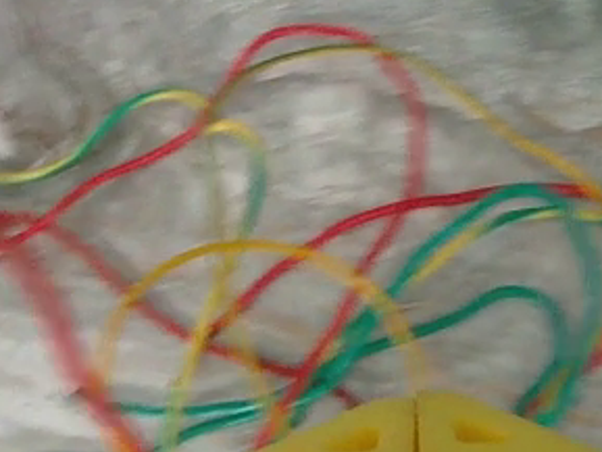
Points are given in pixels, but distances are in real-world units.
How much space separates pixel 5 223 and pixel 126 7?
8.5 centimetres

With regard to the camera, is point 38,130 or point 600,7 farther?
point 38,130

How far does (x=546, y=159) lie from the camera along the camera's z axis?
0.689 ft

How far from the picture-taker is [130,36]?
278mm

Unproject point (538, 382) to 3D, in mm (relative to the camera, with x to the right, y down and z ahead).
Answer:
(60, 40, 206)

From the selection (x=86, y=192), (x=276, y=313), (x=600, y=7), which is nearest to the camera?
(x=600, y=7)

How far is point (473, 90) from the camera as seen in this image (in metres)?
0.22

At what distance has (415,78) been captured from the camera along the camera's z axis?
23.0 centimetres

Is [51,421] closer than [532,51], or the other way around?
[532,51]

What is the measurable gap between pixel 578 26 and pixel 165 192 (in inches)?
5.37

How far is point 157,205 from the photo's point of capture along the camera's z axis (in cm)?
26.6

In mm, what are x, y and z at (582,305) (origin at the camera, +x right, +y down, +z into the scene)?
(71, 20, 203)

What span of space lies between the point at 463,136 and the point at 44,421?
16.1 centimetres

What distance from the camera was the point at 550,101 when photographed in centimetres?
21.1

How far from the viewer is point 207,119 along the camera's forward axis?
260 millimetres

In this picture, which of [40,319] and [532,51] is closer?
[532,51]

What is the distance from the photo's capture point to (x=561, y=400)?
0.665ft

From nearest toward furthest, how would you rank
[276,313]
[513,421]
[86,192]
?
[513,421] < [276,313] < [86,192]

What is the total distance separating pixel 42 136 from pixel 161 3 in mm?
62

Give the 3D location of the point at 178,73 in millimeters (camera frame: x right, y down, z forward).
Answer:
(-39, -50, 268)

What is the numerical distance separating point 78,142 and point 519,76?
150 millimetres

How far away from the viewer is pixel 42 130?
291mm

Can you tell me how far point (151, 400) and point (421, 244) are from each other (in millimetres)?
97
